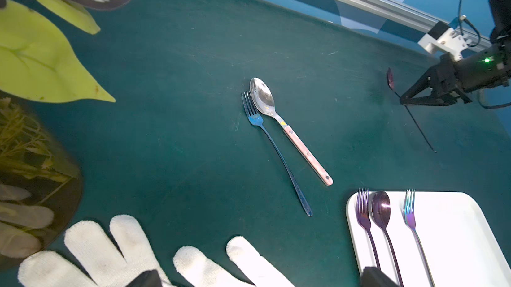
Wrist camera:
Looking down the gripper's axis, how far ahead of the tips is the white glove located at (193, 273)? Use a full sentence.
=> Moving straight along its axis, the tool tip reaches the level of the white glove located at (193, 273) after 8 cm.
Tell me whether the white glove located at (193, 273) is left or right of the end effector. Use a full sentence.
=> Horizontally, the white glove located at (193, 273) is offset from the gripper to the left.
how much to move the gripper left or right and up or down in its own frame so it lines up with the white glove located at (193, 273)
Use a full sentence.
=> It's 7 cm to the left and 13 cm down in the gripper's frame.
